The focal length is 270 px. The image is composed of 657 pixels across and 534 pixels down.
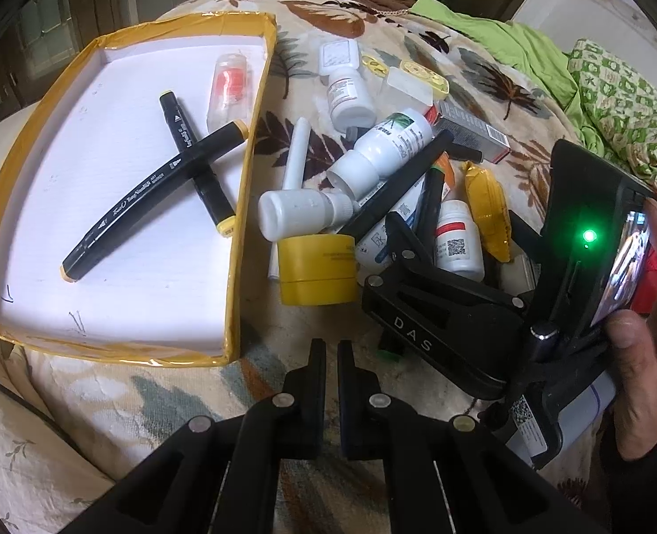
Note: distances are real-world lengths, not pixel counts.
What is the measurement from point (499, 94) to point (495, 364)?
0.40 metres

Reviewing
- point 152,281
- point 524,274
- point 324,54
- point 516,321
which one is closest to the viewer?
point 516,321

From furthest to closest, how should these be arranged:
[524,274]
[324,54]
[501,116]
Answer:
[501,116], [324,54], [524,274]

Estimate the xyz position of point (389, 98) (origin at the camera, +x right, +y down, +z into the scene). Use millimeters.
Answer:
(57, -159, 219)

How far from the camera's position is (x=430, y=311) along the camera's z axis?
11.2cm

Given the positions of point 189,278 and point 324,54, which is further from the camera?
point 324,54

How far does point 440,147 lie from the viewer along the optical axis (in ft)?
0.61

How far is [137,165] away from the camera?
150mm

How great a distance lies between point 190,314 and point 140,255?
0.05 m

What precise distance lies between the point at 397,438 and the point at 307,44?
352mm

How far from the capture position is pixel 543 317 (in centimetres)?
7.1

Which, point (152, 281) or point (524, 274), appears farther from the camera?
point (524, 274)

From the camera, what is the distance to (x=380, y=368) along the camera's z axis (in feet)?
0.50

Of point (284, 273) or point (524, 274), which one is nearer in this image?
point (284, 273)

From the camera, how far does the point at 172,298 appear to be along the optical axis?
133 mm

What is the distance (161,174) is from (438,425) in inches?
6.72

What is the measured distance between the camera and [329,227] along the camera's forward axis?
0.15 metres

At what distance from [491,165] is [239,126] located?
25.1cm

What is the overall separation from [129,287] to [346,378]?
131 millimetres

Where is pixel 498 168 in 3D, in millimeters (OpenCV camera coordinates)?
(187, -110, 245)

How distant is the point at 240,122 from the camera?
0.14 metres

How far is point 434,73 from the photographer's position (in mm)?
249

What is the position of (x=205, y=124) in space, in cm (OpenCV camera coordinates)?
(-9.3, -10.8, 17.1)
